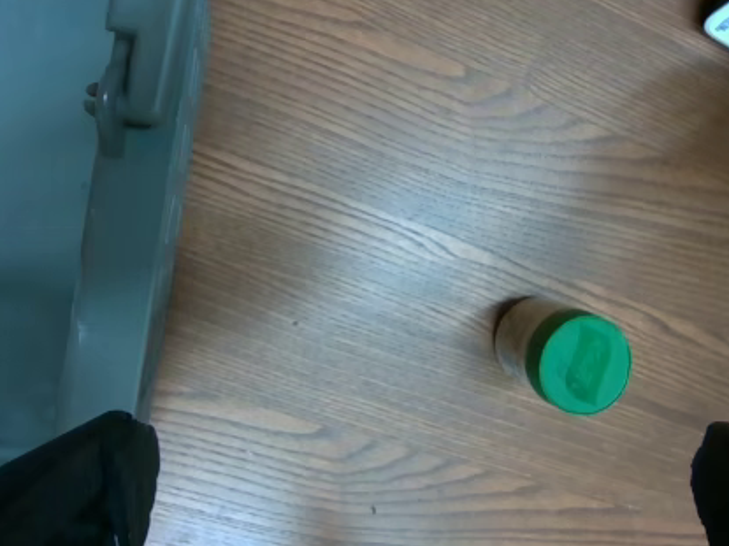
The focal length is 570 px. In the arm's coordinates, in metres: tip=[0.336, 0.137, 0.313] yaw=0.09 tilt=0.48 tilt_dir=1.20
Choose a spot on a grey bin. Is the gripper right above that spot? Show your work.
Grey bin: at (21, 192)
Where the gripper would land: (315, 280)
Offset right in the image: about -0.186 m
Offset up in the image: about 0.057 m
Image right, in the arm's axes = (cos(yaw), sin(yaw)) = (cos(0.09), sin(0.09)) = (0.996, 0.090)
Image up, in the arm's axes = (-sin(yaw), cos(yaw)) = (-0.090, 0.996)
Move = offset right * image right + offset up * image up = -0.186 * (0.996, 0.090) + 0.057 * (-0.090, 0.996) = (-0.190, 0.040) m
New position = tip + move = (0.336, 0.137) + (-0.190, 0.040) = (0.146, 0.177) m
Length of the move = sqrt((-0.190)^2 + 0.040^2) = 0.194 m
Lined up (within 0.02 m)? 0.194 >= 0.02, so no
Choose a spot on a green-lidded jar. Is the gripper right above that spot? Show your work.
Green-lidded jar: at (564, 352)
Where the gripper would land: (315, 280)
Offset right in the image: about 0.150 m
Offset up in the image: about -0.040 m
Image right, in the arm's axes = (cos(yaw), sin(yaw)) = (cos(0.09), sin(0.09)) = (0.996, 0.090)
Image up, in the arm's axes = (-sin(yaw), cos(yaw)) = (-0.090, 0.996)
Move = offset right * image right + offset up * image up = 0.150 * (0.996, 0.090) + (-0.040) * (-0.090, 0.996) = (0.153, -0.026) m
New position = tip + move = (0.336, 0.137) + (0.153, -0.026) = (0.489, 0.111) m
Length of the move = sqrt(0.153^2 + (-0.026)^2) = 0.155 m
Lined up (within 0.02 m)? 0.155 >= 0.02, so no
